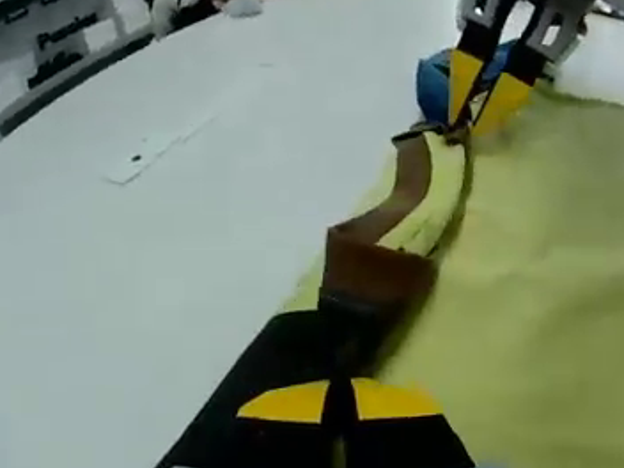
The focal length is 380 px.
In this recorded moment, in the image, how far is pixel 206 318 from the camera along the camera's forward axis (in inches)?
6.42

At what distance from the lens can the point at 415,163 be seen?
0.199m

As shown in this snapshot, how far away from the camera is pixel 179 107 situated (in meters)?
0.382

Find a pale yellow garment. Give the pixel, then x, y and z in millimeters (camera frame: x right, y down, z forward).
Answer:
(607,286), at (123, 24, 121)

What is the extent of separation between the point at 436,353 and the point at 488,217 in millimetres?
75

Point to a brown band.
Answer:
(376,259)

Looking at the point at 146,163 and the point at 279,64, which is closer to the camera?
the point at 146,163

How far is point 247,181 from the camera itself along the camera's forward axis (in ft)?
0.783

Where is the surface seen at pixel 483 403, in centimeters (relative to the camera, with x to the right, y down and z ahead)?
(5.5, 5.6, 10.5)

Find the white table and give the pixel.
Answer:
[75, 304]

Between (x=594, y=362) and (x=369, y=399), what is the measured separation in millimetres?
86

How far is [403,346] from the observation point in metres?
0.130

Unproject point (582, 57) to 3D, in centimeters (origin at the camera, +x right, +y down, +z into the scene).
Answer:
(31.4, -20.3, 31.9)

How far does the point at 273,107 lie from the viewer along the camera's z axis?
1.055 feet

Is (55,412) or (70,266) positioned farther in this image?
(70,266)

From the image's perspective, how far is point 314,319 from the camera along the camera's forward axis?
13.2 centimetres

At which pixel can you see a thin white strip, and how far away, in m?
(155, 149), 0.308 m

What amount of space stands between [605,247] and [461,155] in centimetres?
9.4

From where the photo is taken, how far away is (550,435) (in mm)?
90

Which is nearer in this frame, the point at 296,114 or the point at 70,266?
the point at 70,266

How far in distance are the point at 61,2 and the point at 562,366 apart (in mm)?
2946
